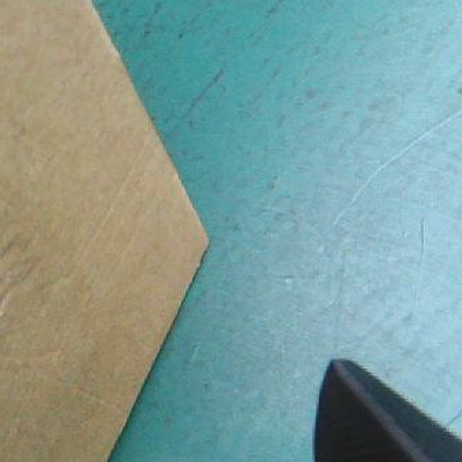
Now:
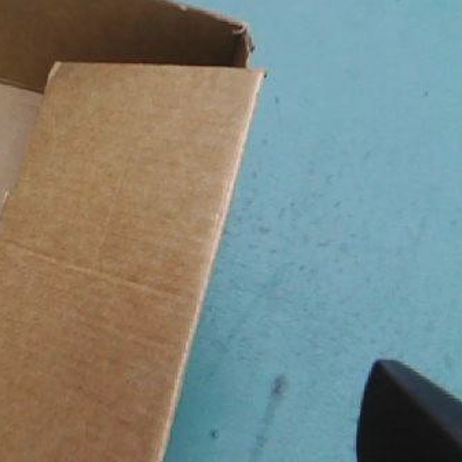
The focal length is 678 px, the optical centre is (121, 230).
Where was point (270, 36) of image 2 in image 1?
out of view
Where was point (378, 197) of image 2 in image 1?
out of view
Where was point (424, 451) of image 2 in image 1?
on the gripper
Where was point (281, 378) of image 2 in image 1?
out of view
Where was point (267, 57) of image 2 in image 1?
out of view
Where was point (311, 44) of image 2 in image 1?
out of view
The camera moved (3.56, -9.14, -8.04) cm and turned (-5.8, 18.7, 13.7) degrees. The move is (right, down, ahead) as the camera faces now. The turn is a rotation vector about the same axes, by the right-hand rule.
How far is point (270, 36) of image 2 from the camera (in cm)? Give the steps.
In image 1: out of view, so can't triangulate
Estimated depth: about 36.2 cm
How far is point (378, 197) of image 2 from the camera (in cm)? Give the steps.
In image 1: out of view, so can't triangulate
Estimated depth: about 34.4 cm
